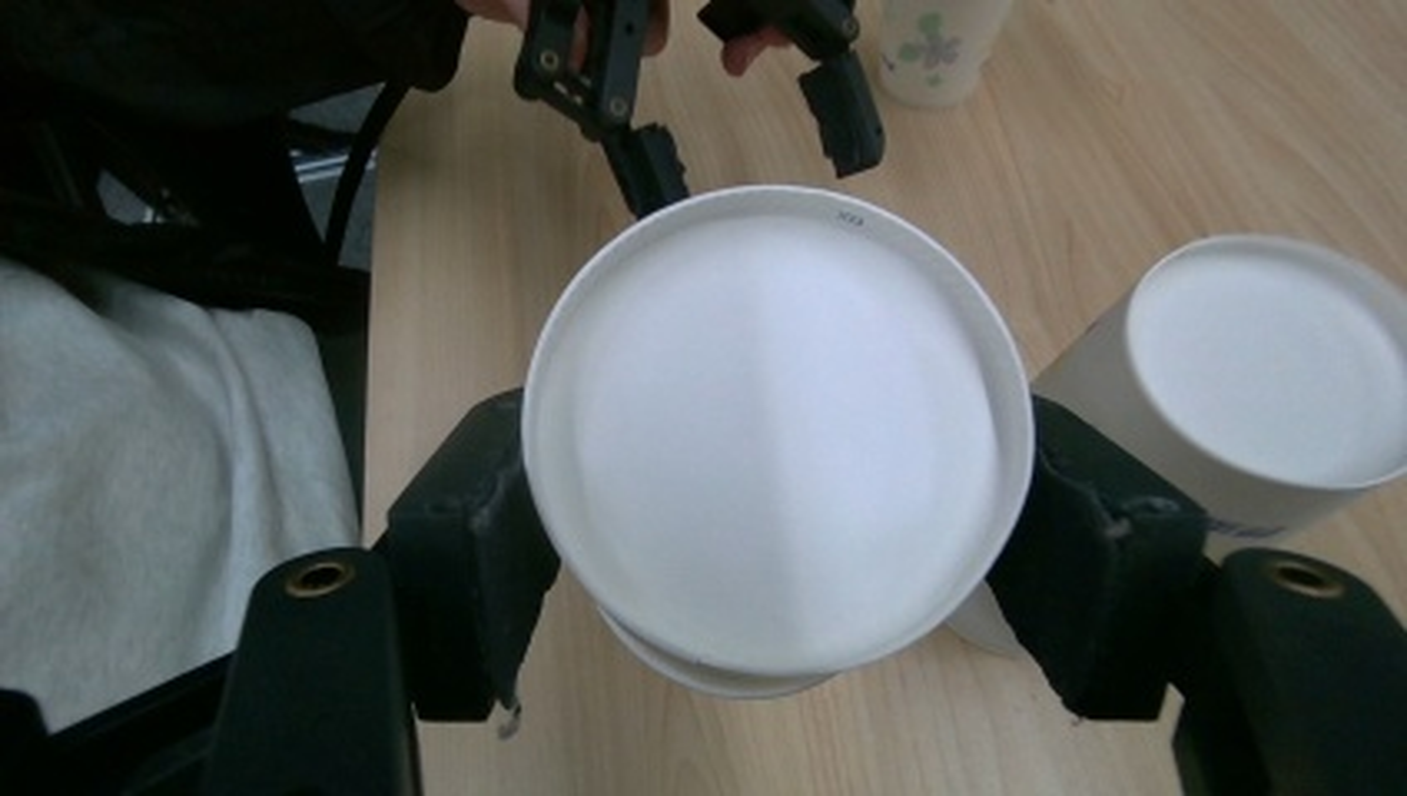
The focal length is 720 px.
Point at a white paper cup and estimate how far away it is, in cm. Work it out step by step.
Location: (778, 442)
Endpoints: (554, 543), (1000, 321)
Span in pixels = sqrt((1000 - 554)^2 + (543 - 321)^2) = 498 px
Real span: about 5.3 cm
Distance = focal length * real span / span in pixels = 720 * 5.3 / 498 = 7.7 cm
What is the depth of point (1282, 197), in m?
0.34
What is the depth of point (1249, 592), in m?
0.06
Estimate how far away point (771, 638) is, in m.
0.07
